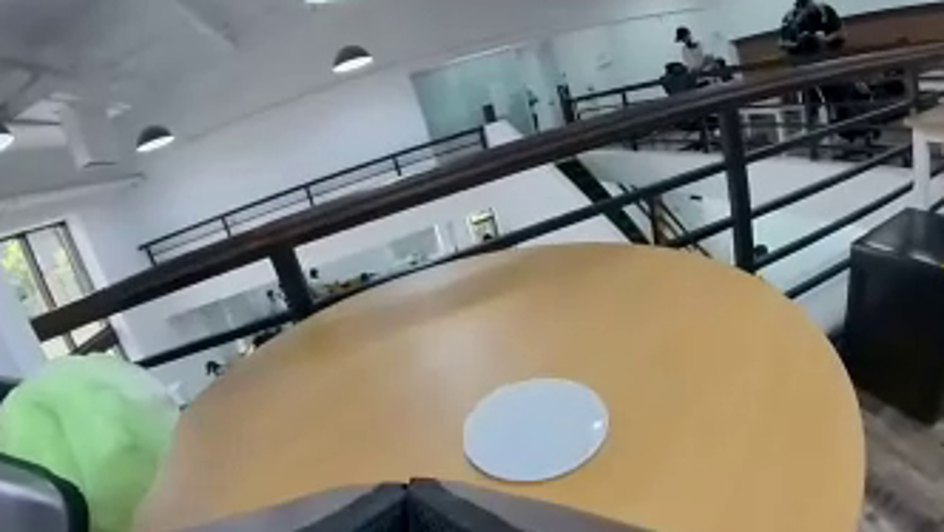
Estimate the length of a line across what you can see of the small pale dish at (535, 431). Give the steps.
Real size ≈ 15.3 cm
Opposite edges: (464, 431), (607, 431)
Size in the image = 607 - 464 = 143 px
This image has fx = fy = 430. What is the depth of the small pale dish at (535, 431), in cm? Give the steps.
Distance from the camera = focal length · real size / size in the image = 430 · 15.3 / 143 = 46.0 cm
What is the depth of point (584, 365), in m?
0.522
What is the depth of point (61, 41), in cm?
362.2
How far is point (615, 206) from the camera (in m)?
1.171
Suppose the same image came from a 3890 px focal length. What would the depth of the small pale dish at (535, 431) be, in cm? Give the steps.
Distance from the camera = focal length · real size / size in the image = 3890 · 15.3 / 143 = 416.2 cm
